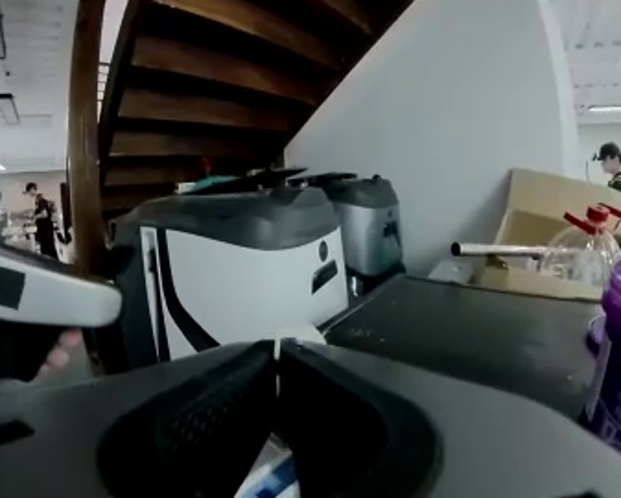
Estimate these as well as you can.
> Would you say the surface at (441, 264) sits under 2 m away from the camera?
Yes.
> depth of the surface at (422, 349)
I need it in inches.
~16.0 in.
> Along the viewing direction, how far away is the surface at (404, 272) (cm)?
~152.6 cm.
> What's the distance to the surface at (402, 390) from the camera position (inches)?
~2.8 in.
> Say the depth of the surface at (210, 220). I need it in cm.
~57.0 cm.
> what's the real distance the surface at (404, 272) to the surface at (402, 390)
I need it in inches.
~60.5 in.
